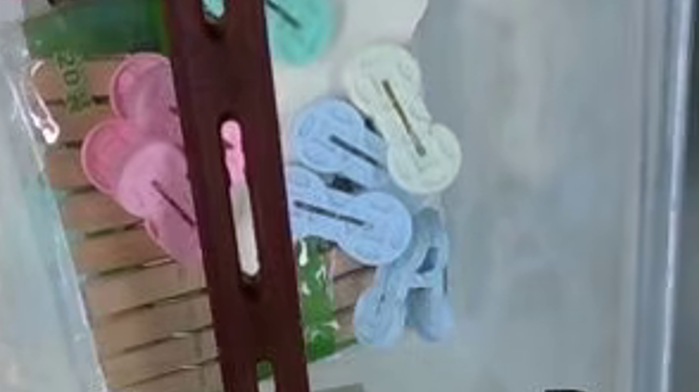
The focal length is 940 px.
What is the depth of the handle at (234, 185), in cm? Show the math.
Real size ≈ 1.7 cm
Edge pixels: (194, 192), (283, 178)
Size in the image = √((283 − 194)² + (192 − 178)²) = 90 px
Depth = focal length × real size / size in the image = 940 × 1.7 / 90 = 17.8 cm
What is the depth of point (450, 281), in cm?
36.5
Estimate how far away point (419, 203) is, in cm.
32.3
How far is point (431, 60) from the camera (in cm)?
33.0
